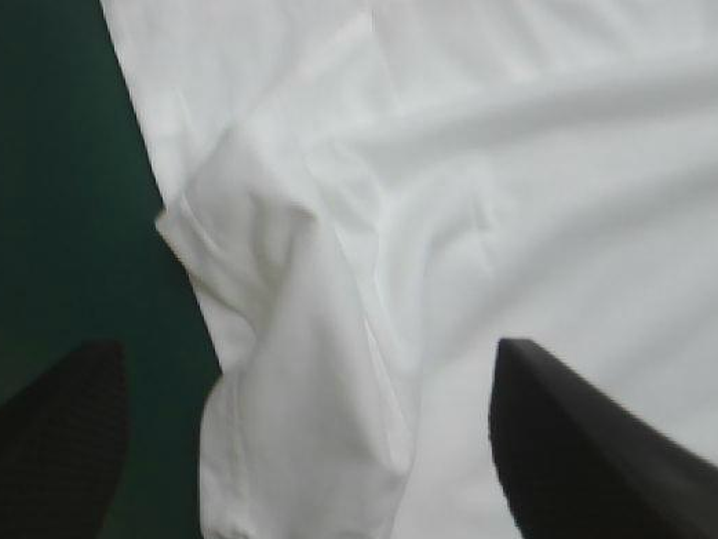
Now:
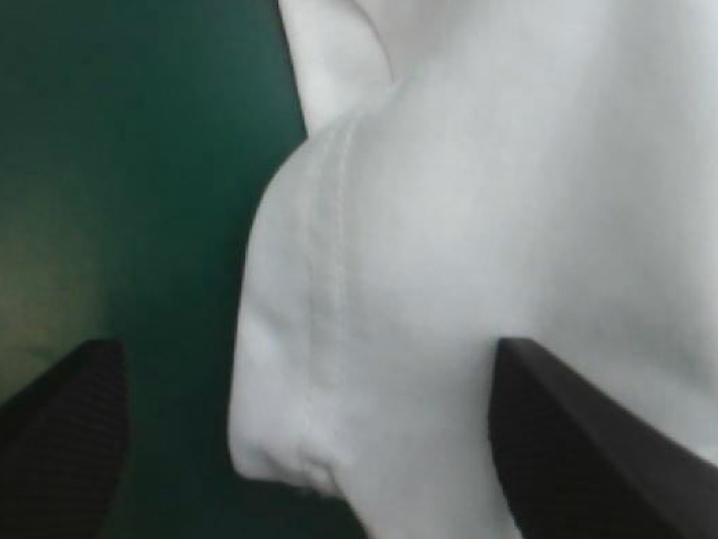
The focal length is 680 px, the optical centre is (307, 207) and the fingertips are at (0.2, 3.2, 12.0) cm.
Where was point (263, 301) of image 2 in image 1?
[209, 458]
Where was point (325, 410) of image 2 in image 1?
[242, 509]
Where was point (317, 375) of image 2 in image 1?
[236, 492]
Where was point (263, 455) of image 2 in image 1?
[216, 534]
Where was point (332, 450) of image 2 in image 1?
[246, 528]
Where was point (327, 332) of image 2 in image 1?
[238, 470]
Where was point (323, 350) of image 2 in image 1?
[237, 479]
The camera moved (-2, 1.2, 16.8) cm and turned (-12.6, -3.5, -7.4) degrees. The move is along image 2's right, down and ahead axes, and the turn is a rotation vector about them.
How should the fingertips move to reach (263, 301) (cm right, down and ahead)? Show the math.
Match in image 1: (209, 458)
Lens distortion: small, but the parallax is too slight for a reliable depth
Depth ≈ 13.4 cm
Right of the camera = (x − centre x) × depth ÷ focal length = (263 − 307) × 13.4 ÷ 680 = -0.9 cm
Down from the camera = (y − centre y) × depth ÷ focal length = (301 − 207) × 13.4 ÷ 680 = 1.9 cm
Offset = (right, down, depth) − fingertips = (-0.9, 1.9, 13.4) − (0.2, 3.2, 12.0) = (-1.1, -1.3, 1.4) cm
Between the fingers? no
